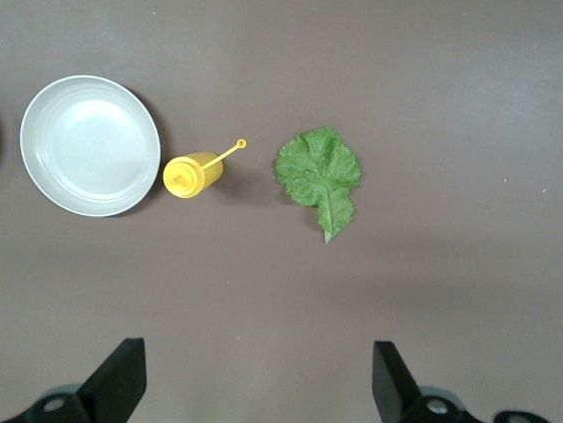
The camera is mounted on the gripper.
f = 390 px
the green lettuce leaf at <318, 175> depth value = 57.0 centimetres
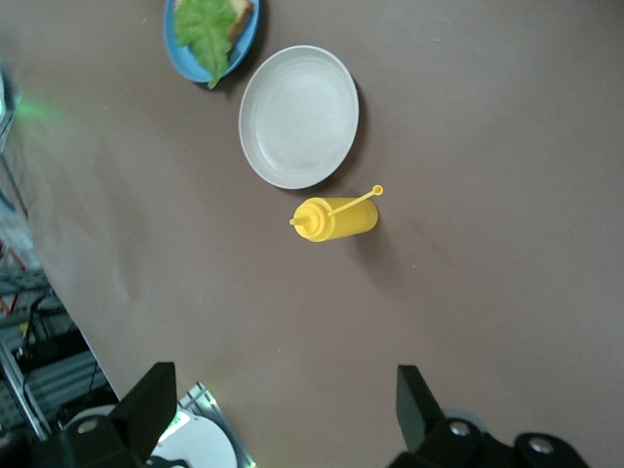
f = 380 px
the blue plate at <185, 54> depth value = 63.0 centimetres
